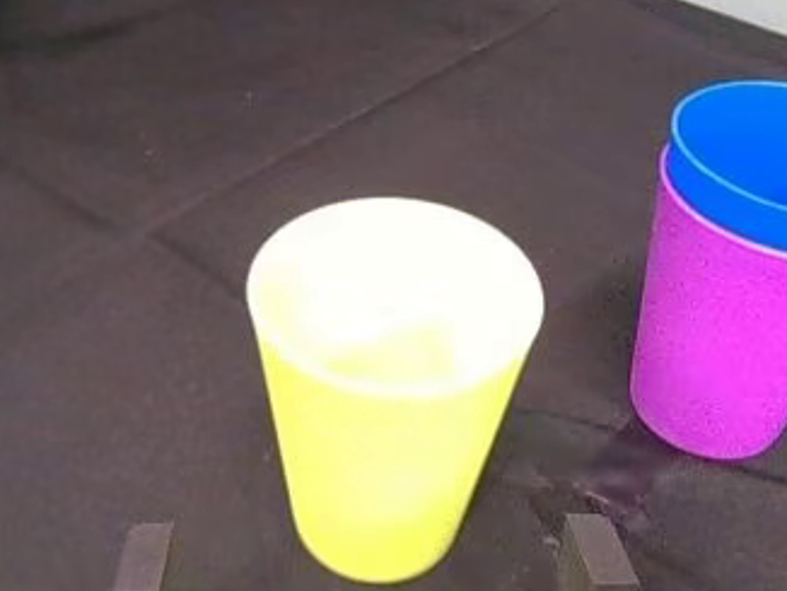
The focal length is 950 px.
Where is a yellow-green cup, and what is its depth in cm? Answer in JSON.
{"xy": [399, 309], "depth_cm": 23.7}
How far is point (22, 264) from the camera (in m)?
0.338
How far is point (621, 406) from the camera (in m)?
0.289
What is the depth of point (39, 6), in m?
0.506
